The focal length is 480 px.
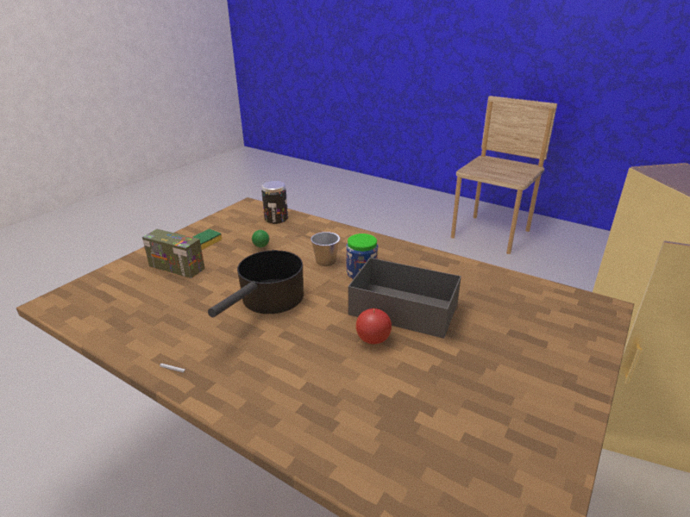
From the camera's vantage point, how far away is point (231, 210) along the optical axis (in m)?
1.786

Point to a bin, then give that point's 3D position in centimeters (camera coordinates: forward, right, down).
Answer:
[409,289], at (129.2, 17.3, 8.3)

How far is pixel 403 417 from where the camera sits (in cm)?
93.0

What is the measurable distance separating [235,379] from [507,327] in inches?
25.63

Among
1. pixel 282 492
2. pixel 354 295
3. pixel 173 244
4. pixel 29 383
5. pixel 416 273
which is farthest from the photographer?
pixel 29 383

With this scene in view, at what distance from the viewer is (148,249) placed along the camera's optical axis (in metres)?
1.400

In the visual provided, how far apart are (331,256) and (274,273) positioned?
0.576 feet

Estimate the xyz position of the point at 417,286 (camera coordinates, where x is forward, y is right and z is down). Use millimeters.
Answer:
(1277, 194, 75)

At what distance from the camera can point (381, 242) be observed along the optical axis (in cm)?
155.5

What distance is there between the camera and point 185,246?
1336 mm

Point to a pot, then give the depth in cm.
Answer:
(266,292), 118.8 cm

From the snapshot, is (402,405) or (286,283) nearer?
(402,405)

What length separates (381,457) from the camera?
2.798 feet

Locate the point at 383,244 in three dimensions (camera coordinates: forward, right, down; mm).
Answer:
(1545, 124, -46)

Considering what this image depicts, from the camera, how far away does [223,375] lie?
103.5cm

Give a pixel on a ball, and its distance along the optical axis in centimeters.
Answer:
(260,238), 149.8 centimeters

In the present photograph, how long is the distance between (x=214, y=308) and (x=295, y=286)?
0.244m

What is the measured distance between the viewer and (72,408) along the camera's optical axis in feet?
6.394

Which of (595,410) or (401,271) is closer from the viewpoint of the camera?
(595,410)

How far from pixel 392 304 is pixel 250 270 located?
0.415 m

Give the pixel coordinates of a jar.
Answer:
(274, 202)
